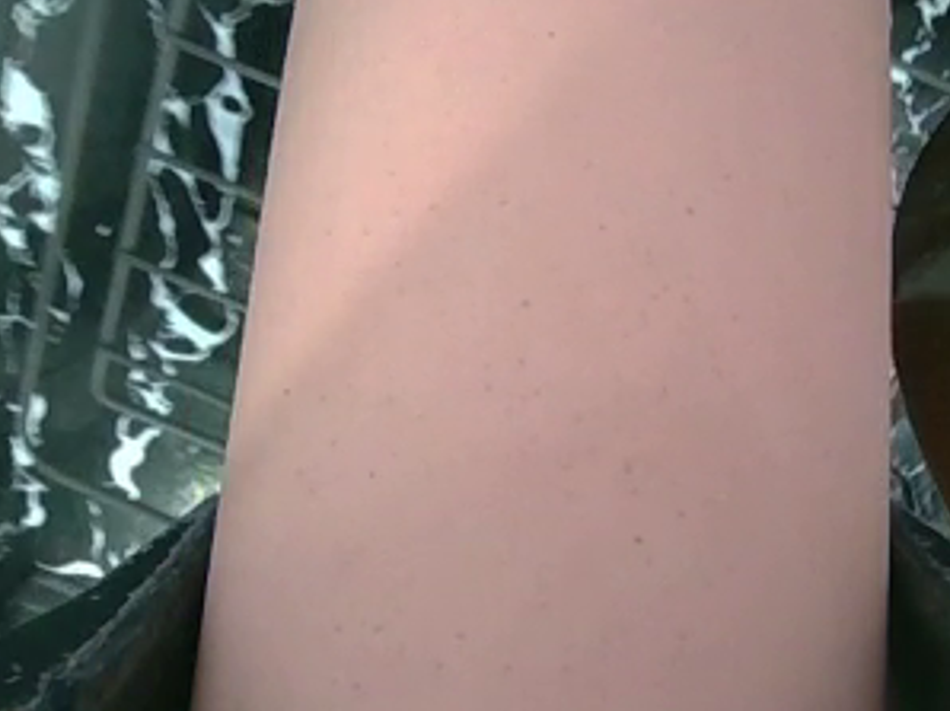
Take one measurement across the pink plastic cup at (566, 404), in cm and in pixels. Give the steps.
Actual size ≈ 6.3 cm
Endpoints: (245, 359), (886, 449)
Size in the image = √((886 - 245)² + (449 - 359)²) = 647 px
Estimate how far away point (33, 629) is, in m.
0.097
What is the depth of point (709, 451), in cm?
10.5
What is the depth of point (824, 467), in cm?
11.3
